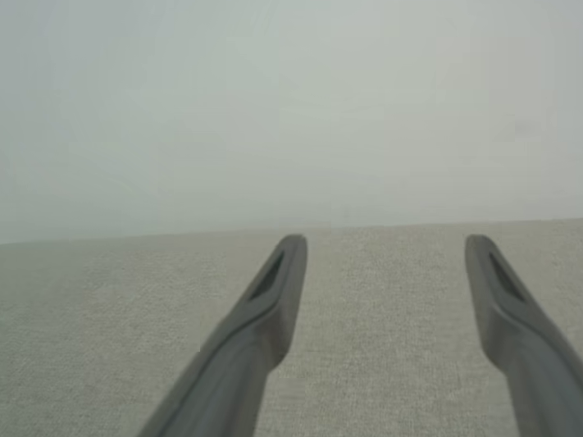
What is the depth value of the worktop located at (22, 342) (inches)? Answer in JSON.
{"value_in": 15.3}

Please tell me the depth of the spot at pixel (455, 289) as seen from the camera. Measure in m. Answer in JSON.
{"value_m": 0.321}

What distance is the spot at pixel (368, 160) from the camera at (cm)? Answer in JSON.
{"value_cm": 59.7}

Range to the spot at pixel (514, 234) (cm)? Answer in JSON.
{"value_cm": 39.0}

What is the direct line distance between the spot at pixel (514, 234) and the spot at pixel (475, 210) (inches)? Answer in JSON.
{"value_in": 7.9}

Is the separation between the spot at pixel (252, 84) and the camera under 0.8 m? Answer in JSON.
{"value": true}

